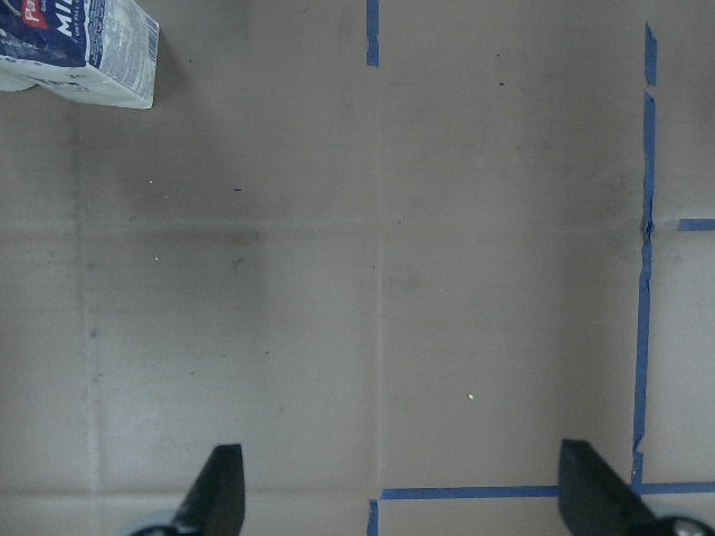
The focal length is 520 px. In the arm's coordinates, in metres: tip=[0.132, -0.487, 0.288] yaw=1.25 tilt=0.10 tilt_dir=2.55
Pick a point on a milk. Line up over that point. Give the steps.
Milk: at (79, 50)
Going straight down, the gripper lands at: (368, 335)
Offset right in the image ~ -0.175 m
Offset up in the image ~ 0.195 m
Image right, in the arm's axes = (cos(yaw), sin(yaw)) = (cos(1.25), sin(1.25)) = (0.315, 0.949)
Image up, in the arm's axes = (-sin(yaw), cos(yaw)) = (-0.949, 0.315)
Move = offset right * image right + offset up * image up = -0.175 * (0.315, 0.949) + 0.195 * (-0.949, 0.315) = (-0.240, -0.105) m
New position = tip + move = (0.132, -0.487) + (-0.240, -0.105) = (-0.108, -0.592) m
Distance to move = sqrt((-0.240)**2 + (-0.105)**2) = 0.262 m
Already lined up (within 0.02 m)? 0.262 >= 0.02, so no
